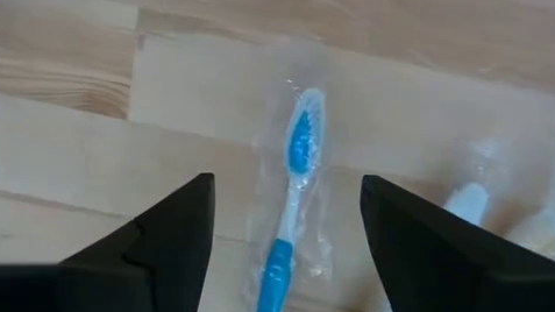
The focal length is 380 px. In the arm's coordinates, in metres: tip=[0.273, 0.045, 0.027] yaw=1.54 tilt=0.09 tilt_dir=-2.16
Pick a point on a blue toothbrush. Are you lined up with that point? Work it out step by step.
Blue toothbrush: pixel (305, 133)
Spot straight below the gripper: (287, 142)
Offset right in the picture ≈ 0.007 m
Offset up in the picture ≈ 0.004 m
Picture right, in the arm's axes = (cos(yaw), sin(yaw)) = (cos(1.54), sin(1.54)) = (0.031, 1.000)
Picture up, in the arm's axes = (-sin(yaw), cos(yaw)) = (-1.000, 0.031)
Move = offset right * picture right + offset up * picture up = 0.007 * (0.031, 1.000) + 0.004 * (-1.000, 0.031) = (-0.004, 0.007) m
Goal = tip + move = (0.273, 0.045) + (-0.004, 0.007) = (0.269, 0.052) m
Length of the move = sqrt((-0.004)^2 + 0.007^2) = 0.008 m
Lined up (within 0.02 m)? 0.008 < 0.02, so yes
